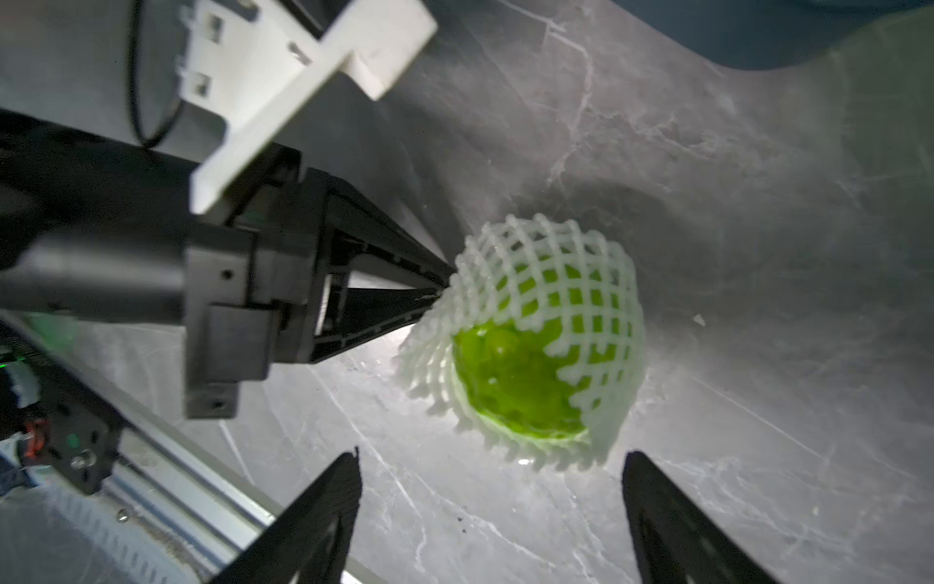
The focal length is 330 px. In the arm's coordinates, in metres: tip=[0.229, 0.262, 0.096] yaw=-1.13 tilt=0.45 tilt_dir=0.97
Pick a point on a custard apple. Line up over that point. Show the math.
Custard apple: pixel (509, 378)
Where the gripper would land: (521, 369)
Gap right in the picture: about 0.004 m
Gap up in the picture: about 0.020 m (measured in the arm's xy plane; from this camera angle, the point appears below the landing spot)
Picture right, in the arm's axes = (cos(yaw), sin(yaw)) = (cos(-1.13), sin(-1.13)) = (0.427, -0.904)
Picture up, in the arm's axes = (-sin(yaw), cos(yaw)) = (0.904, 0.427)
Move = gap right * picture right + gap up * picture up = 0.004 * (0.427, -0.904) + 0.020 * (0.904, 0.427) = (0.020, 0.005) m
Target = tip + move = (0.229, 0.262) + (0.020, 0.005) = (0.249, 0.267) m
Length of the move = sqrt(0.020^2 + 0.005^2) = 0.021 m
Lined up before the move (within 0.02 m)? 0.021 >= 0.02, so no
